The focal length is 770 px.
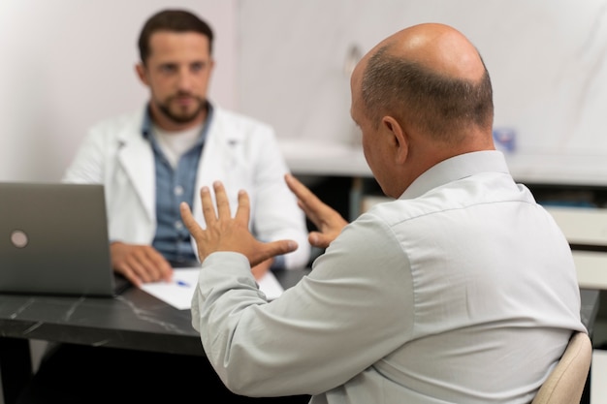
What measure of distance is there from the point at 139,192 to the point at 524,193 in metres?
1.41

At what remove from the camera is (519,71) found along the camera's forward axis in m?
3.08

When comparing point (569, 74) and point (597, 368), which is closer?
point (597, 368)

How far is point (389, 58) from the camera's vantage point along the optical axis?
1.11 metres

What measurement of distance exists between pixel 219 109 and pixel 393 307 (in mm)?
1588

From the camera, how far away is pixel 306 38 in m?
3.37

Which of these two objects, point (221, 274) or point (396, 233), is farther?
point (221, 274)

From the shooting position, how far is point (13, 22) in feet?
7.26

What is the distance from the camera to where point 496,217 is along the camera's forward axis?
1.07 meters

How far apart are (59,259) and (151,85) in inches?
35.6

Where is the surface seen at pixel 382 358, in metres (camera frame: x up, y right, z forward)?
(-0.22, 0.11, 1.08)

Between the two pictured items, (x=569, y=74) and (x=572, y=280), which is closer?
(x=572, y=280)

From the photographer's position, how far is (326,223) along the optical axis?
1575mm

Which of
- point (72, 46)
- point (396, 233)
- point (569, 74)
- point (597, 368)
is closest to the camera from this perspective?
point (396, 233)

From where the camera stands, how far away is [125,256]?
1.86 metres

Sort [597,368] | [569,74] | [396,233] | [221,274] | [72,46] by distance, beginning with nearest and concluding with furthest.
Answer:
[396,233], [221,274], [597,368], [72,46], [569,74]

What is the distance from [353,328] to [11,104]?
1570mm

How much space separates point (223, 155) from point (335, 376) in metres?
1.40

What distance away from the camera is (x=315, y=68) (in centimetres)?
338

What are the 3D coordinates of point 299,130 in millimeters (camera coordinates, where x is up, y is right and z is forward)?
(322, -20, 3457)

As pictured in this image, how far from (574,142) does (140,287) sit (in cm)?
201

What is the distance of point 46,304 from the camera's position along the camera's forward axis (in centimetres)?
164

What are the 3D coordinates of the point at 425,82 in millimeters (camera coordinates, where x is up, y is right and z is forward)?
(167, 171, 1081)
